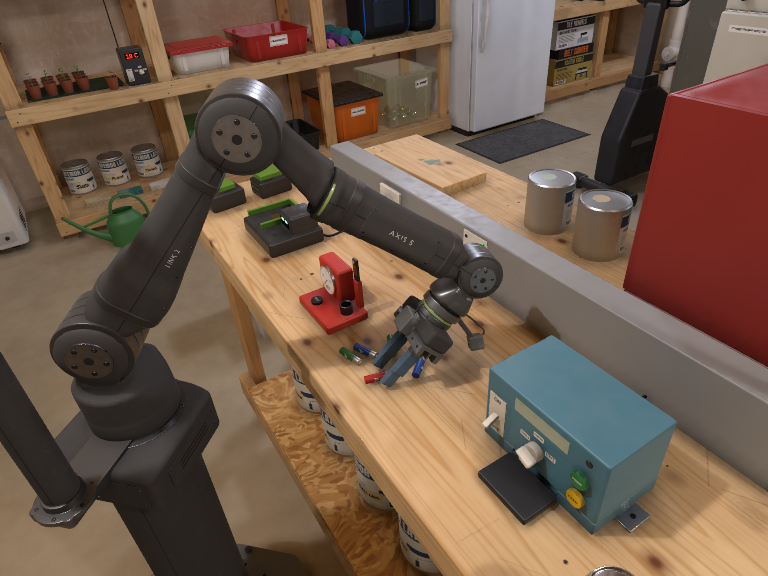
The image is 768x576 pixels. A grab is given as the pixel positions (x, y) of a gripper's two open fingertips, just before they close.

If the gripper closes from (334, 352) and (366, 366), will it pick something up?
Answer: Yes

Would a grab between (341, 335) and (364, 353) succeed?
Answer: No

